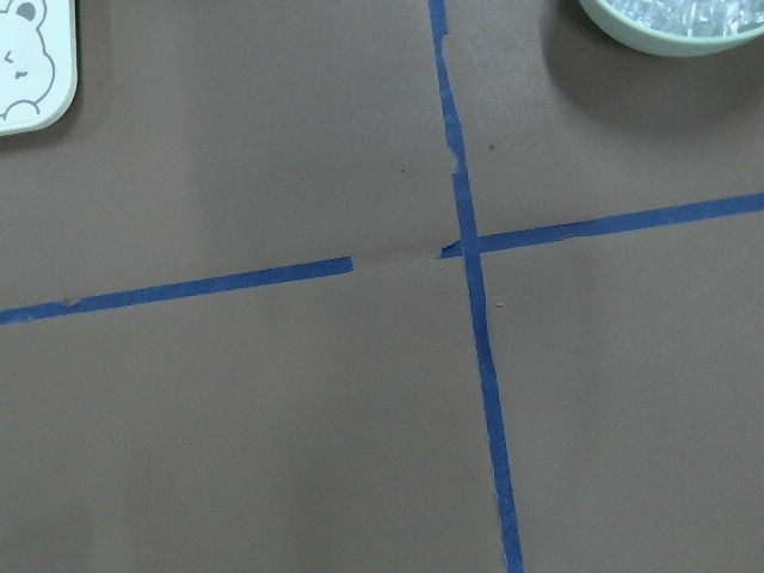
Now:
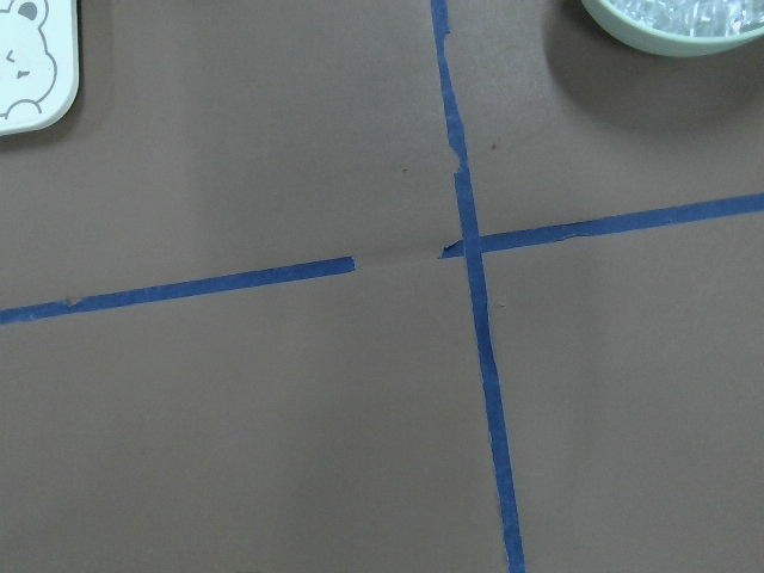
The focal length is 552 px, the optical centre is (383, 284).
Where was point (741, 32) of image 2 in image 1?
[739, 33]
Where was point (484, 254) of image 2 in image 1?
[482, 255]
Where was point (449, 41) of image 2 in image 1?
[447, 41]
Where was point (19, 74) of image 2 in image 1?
[17, 75]
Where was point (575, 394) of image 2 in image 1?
[574, 394]
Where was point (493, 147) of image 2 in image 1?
[491, 147]
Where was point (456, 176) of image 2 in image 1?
[454, 176]
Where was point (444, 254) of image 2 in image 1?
[443, 255]
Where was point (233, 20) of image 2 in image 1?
[231, 21]
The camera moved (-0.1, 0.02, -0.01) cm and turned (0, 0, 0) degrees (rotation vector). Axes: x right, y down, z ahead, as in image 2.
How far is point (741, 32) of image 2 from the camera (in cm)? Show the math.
Match in image 1: (739, 33)
Lens distortion: small
Corrected for the turn = (739, 33) rotated by (0, 0, 0) degrees = (739, 33)
Parallax in x = 739 - 741 = -2 px, too small to triangulate
Estimated depth: about 27.6 cm
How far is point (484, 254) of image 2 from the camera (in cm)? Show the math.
Match in image 1: (482, 255)
Lens distortion: small
Corrected for the turn = (482, 255) rotated by (0, 0, 0) degrees = (482, 255)
Parallax in x = 482 - 484 = -2 px, too small to triangulate
Estimated depth: about 32.9 cm
